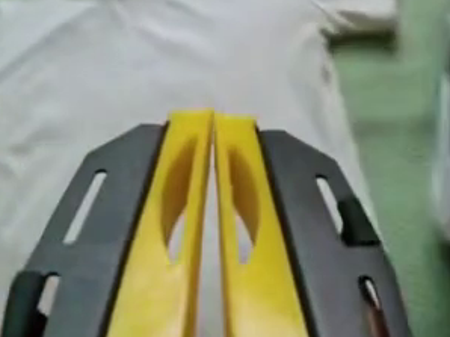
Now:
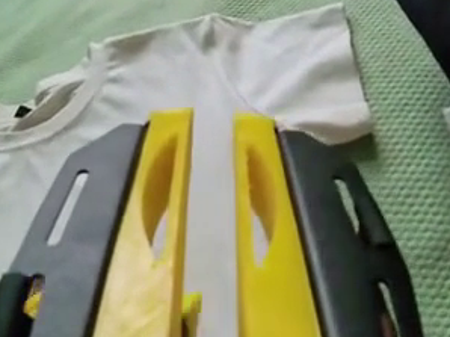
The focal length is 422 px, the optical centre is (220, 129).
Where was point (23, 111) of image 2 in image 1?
out of view
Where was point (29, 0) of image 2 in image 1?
out of view
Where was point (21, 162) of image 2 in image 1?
[108, 9]
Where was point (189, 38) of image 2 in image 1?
out of view
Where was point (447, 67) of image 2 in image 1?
out of view
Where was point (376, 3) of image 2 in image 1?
out of view
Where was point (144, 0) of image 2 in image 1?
out of view
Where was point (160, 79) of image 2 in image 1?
out of view
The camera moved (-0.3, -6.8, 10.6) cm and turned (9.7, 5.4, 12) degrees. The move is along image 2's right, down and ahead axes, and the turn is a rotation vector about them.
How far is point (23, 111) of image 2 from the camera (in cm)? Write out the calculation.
Same point in image 1: out of view, so can't triangulate
Depth by eye ≈ 48.5 cm
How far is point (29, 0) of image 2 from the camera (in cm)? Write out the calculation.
Same point in image 1: out of view, so can't triangulate
Depth by eye ≈ 74.9 cm
